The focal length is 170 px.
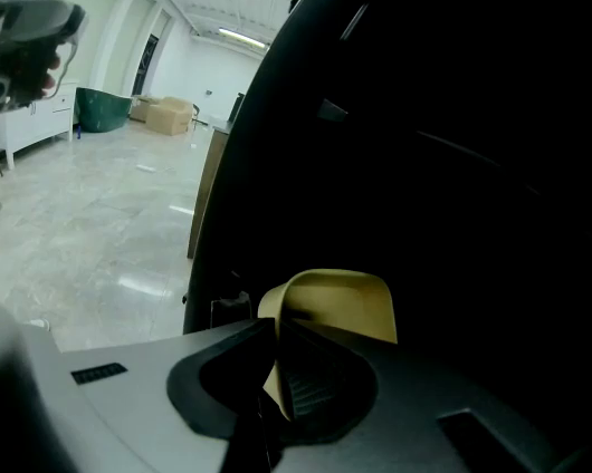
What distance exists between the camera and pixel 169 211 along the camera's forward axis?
3.618ft

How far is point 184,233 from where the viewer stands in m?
1.044

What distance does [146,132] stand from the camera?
2.016 m

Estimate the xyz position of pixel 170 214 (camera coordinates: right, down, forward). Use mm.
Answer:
(-971, -169, 1087)

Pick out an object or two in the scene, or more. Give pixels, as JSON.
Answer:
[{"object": "yellow container", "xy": [343, 298]}, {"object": "mini fridge", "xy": [460, 153]}]

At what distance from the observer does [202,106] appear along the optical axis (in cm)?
400.2

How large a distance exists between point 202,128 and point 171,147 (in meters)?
2.621

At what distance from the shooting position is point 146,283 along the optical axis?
2.176 feet

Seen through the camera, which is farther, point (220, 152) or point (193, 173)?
point (193, 173)

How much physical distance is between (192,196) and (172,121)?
7.403ft

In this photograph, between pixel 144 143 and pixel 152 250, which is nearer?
pixel 152 250

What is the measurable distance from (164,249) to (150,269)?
0.177 metres

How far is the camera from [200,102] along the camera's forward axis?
3895mm

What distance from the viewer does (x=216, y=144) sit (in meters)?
0.566

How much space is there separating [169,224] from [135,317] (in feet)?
2.303

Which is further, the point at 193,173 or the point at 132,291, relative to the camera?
the point at 193,173

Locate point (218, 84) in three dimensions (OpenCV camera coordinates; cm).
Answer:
(-227.0, -469.2, 369.1)

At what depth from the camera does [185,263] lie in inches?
34.86
